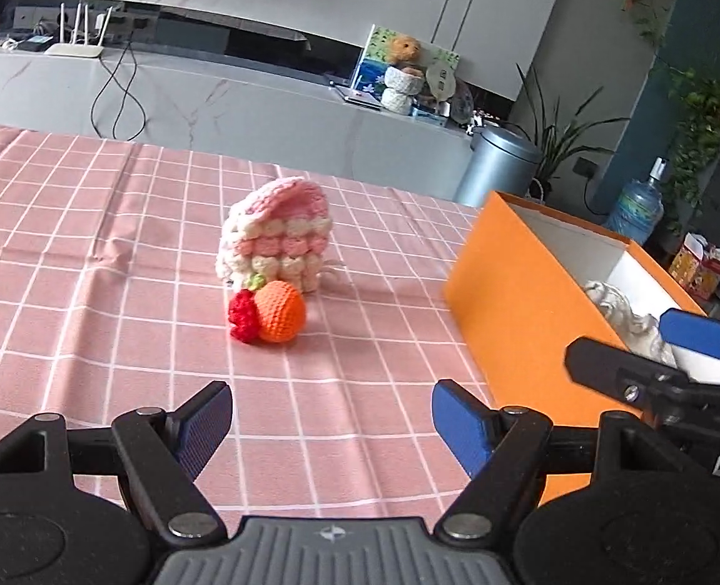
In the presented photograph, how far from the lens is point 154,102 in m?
1.33

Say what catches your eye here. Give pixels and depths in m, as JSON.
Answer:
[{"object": "pink checked tablecloth", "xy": [17, 268], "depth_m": 0.285}, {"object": "orange box", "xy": [524, 324], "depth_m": 0.333}, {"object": "orange crocheted ball", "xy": [281, 319], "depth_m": 0.306}]

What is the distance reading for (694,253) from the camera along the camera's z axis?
87.80 inches

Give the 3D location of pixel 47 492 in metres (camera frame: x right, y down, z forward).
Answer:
(-0.050, 0.033, 0.059)

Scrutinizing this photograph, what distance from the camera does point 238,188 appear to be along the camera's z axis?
0.50 m

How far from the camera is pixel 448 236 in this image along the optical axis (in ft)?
1.90

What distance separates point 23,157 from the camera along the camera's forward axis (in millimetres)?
409

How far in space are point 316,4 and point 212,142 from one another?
0.65m

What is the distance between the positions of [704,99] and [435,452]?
274.0 cm

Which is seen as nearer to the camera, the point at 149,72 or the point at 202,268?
the point at 202,268

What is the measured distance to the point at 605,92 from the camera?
6.505ft

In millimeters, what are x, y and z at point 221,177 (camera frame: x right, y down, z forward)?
(-160, -133, 514)

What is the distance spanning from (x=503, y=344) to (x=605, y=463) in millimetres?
287

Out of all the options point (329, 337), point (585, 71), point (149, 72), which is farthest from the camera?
point (585, 71)

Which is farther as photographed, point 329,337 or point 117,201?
point 117,201

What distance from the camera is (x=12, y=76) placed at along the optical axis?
1097mm

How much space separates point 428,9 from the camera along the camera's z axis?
157.9 cm

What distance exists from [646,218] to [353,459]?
8.332 feet
